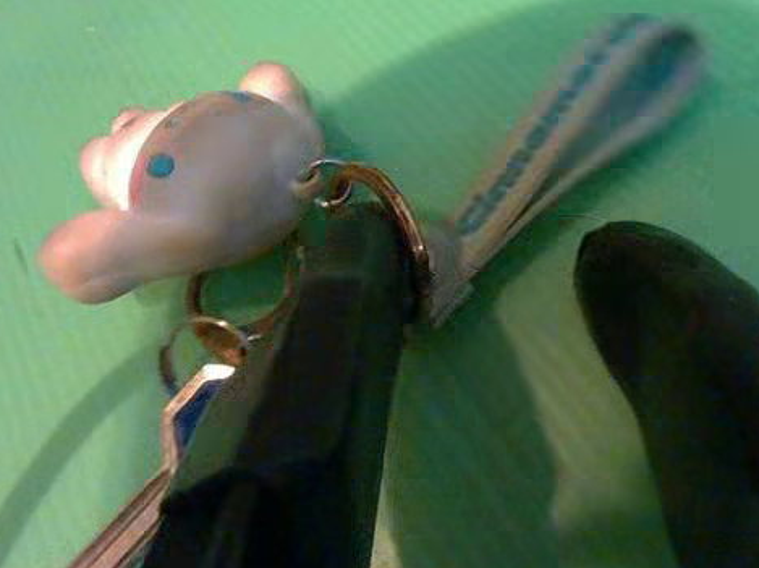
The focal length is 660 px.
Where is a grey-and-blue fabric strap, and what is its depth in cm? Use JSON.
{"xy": [578, 122], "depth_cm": 10.5}
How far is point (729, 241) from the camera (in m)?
0.098
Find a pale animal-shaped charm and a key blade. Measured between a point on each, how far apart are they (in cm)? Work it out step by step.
Pale animal-shaped charm: pixel (182, 186), depth ≈ 9.8 cm
Key blade: pixel (133, 526), depth ≈ 10.1 cm
Offset across the image ≈ 5.3 cm
Depth offset = 10.1 - 9.8 = 0.3 cm
Straight-line distance = √(offset across the image² + depth offset²) = √(5.3² + 0.3²) = 5.3 cm
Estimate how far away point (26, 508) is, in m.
0.108
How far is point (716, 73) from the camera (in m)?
0.112
